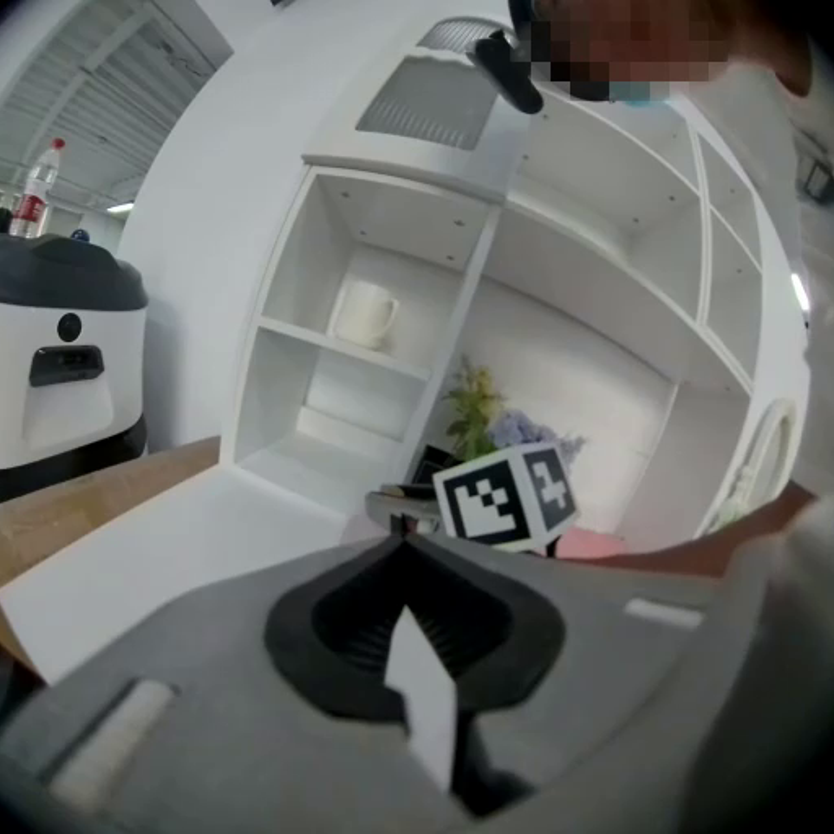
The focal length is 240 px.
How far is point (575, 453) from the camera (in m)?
0.320
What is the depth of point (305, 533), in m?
0.311
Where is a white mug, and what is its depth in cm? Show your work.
Pixel: (367, 313)
Endpoints: (341, 306), (392, 323)
Size in pixels = √((392 − 341)² + (323 − 306)²) = 54 px
Physical size ≈ 8.1 cm
Distance = focal length × physical size / size in pixels = 240 × 8.1 / 54 = 36.0 cm
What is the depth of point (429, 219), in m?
0.322
